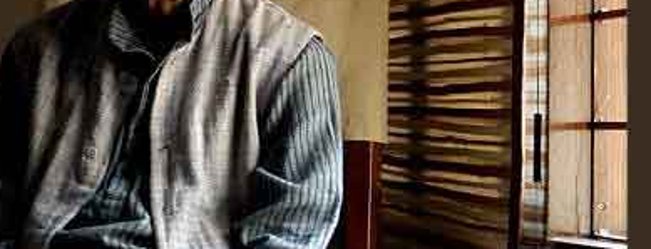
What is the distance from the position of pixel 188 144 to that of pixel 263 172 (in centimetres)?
10

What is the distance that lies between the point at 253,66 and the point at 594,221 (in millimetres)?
535

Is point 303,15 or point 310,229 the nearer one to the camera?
point 310,229

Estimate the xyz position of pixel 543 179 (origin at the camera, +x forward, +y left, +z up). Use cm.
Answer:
(202, -29, -7)

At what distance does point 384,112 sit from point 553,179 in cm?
25

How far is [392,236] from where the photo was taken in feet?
8.10

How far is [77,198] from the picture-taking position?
1.76 m

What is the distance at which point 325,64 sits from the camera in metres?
1.82

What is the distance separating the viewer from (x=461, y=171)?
2210mm

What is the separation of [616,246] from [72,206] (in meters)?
0.69

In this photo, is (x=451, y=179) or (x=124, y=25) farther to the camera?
(x=451, y=179)

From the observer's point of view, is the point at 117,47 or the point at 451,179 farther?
the point at 451,179

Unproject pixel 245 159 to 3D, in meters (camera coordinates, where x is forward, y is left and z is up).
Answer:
(1.77, 0.10, -0.04)

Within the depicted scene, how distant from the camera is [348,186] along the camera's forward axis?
6.43 ft

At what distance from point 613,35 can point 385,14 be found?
0.32 meters

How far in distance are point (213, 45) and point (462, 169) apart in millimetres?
551

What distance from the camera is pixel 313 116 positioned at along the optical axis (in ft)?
5.78

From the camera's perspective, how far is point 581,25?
1.99 meters

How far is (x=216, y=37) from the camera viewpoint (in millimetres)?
1812

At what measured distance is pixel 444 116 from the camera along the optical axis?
228 centimetres

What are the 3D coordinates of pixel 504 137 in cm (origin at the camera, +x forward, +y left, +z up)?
(207, -25, -2)
